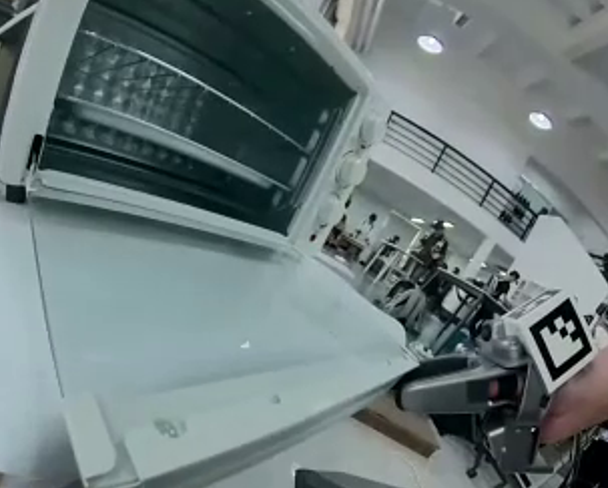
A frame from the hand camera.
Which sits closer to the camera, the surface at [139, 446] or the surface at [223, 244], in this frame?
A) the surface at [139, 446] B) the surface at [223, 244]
A
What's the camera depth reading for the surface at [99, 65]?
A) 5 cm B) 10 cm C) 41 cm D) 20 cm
D
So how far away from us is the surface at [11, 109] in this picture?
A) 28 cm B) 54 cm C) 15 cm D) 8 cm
C
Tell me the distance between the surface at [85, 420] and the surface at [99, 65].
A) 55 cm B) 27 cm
B
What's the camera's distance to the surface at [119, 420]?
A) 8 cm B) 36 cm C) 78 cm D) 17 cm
A
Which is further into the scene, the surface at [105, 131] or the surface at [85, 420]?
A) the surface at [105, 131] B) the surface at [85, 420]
A
